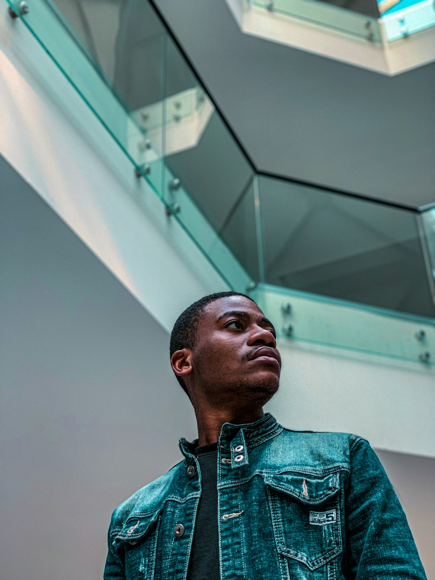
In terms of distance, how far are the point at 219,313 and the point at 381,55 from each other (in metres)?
5.06

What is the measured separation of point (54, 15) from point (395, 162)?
488 cm

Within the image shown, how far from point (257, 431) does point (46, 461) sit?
1.77m

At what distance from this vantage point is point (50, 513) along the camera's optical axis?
2.95 m

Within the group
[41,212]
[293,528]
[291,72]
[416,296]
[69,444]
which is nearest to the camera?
[293,528]

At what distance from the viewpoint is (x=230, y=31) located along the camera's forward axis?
18.1 feet

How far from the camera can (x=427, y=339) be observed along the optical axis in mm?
3814

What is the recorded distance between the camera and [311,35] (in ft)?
18.7

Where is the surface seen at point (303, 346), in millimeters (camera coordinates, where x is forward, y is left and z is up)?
(3578, -488, -322)

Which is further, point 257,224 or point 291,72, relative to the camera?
point 291,72

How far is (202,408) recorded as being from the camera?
1519mm

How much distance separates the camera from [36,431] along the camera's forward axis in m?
2.79

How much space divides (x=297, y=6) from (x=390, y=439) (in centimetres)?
405

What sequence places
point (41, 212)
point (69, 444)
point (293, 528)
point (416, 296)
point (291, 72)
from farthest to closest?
point (291, 72) > point (416, 296) > point (69, 444) > point (41, 212) > point (293, 528)

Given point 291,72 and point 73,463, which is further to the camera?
point 291,72

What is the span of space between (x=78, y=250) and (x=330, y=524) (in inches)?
58.6

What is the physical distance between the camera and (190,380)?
5.21 feet

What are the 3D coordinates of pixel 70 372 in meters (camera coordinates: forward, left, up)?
(2.68, 0.63, -0.35)

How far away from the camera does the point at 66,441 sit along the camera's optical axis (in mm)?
2879

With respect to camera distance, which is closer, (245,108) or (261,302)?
(261,302)

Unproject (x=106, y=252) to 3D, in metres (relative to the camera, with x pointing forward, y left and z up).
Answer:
(2.47, 0.43, 0.15)

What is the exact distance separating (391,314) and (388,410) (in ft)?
2.12

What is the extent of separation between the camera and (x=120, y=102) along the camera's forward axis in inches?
110
